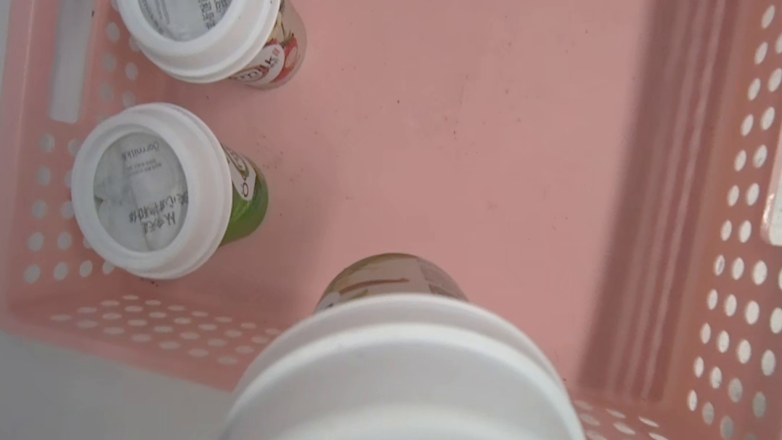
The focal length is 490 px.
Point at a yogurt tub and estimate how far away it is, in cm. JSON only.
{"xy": [169, 194], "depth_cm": 21.6}
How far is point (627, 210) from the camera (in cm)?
24.7
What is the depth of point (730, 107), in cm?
23.4
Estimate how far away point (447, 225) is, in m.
0.27
